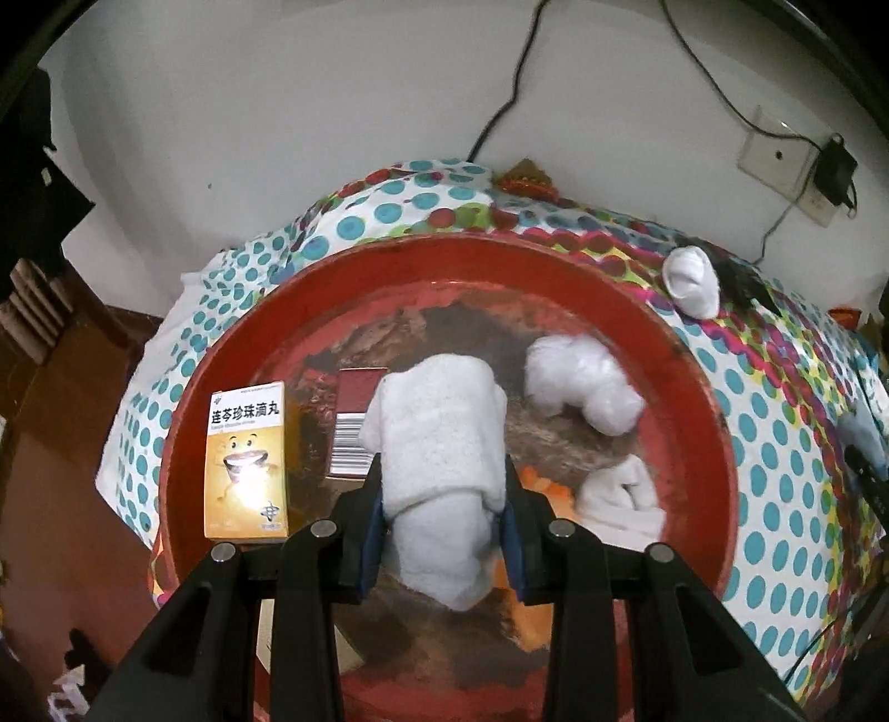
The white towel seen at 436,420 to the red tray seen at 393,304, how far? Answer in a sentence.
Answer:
distance from the white towel seen at 436,420 to the red tray seen at 393,304 is roughly 15.7 cm
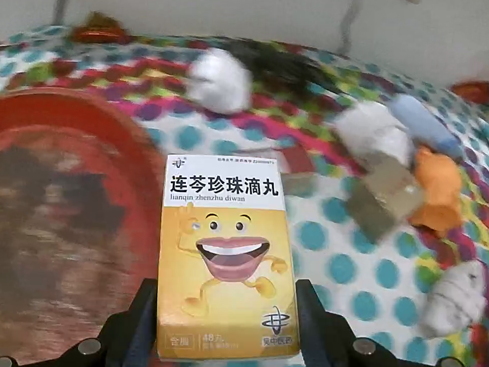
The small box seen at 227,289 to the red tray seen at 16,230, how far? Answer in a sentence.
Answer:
distance from the small box seen at 227,289 to the red tray seen at 16,230 is roughly 19.3 cm
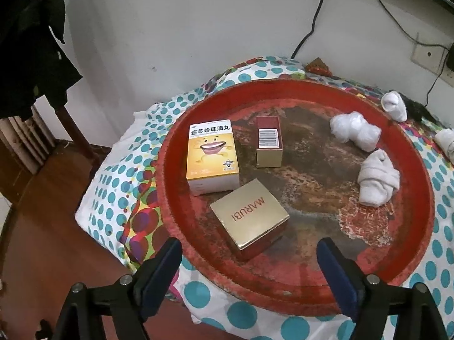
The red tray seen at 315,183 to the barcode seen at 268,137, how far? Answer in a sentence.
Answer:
distance from the red tray seen at 315,183 to the barcode seen at 268,137 is roughly 7.3 cm
